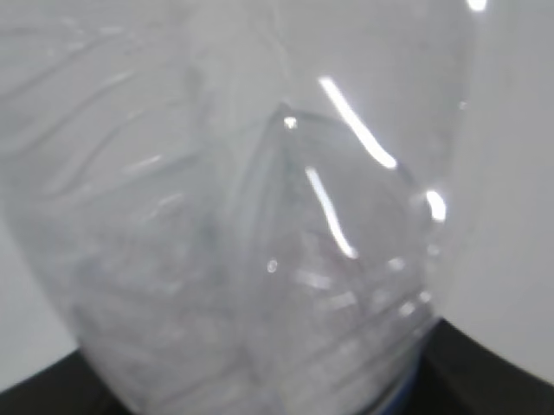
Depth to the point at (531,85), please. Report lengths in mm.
Approximately 298 millimetres
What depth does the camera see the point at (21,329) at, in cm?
Approximately 25 centimetres
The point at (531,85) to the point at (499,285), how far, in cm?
Approximately 15 centimetres
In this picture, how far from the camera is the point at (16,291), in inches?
Approximately 10 inches
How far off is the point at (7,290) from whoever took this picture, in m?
Approximately 0.27 metres
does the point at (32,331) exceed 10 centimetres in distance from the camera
Yes
